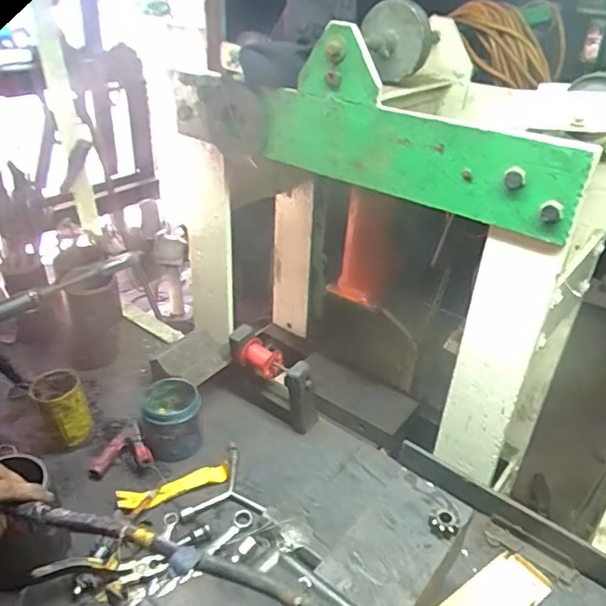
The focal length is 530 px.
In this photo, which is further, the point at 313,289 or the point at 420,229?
the point at 313,289

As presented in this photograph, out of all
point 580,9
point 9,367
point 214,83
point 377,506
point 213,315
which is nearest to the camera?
point 377,506

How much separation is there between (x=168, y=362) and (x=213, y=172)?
394mm

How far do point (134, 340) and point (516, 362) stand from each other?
740mm

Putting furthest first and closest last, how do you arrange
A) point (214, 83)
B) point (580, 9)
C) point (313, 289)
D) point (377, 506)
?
point (580, 9) > point (313, 289) > point (214, 83) > point (377, 506)

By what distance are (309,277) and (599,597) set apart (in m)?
0.98

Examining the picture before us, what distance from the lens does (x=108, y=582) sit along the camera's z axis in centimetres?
67.5

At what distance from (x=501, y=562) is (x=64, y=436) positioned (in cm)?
67.3

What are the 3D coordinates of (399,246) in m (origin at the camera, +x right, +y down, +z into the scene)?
(0.210, -0.122, 1.156)

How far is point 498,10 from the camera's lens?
919 mm

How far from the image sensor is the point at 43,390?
877 millimetres

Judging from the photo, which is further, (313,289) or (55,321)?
(313,289)

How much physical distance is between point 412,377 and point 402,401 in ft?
1.41

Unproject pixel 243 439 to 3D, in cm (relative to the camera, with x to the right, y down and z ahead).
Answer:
(-10.3, 23.4, 91.0)

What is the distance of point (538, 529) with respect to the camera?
0.75 meters

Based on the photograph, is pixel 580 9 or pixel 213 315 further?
pixel 580 9

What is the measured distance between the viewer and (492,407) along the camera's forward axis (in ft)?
2.86

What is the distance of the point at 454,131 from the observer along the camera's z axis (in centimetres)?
71.4

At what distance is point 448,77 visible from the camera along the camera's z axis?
993mm

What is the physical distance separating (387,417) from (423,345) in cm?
40.8

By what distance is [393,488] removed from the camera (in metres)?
0.66

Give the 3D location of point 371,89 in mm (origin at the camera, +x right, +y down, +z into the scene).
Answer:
(98, -306, 761)

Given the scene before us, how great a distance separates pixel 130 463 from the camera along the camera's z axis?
34.00 inches
